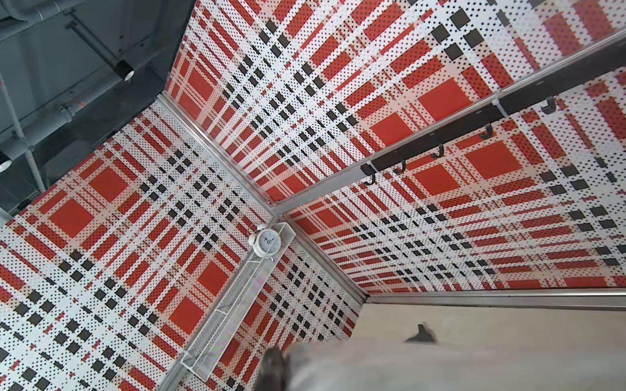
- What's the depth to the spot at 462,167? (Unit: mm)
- Around 648 mm.
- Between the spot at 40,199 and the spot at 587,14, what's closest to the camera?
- It looks like the spot at 587,14 is nearer.
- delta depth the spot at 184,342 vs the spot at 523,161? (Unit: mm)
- Around 237 mm deeper.
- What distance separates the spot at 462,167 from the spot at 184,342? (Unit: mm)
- Straight line: 781 mm.
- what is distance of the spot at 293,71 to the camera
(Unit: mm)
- The depth is 652 mm.
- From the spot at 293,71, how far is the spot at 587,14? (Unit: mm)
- They're about 441 mm apart.
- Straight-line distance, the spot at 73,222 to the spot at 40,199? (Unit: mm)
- ~87 mm
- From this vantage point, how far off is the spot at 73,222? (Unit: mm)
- That's 730 mm.
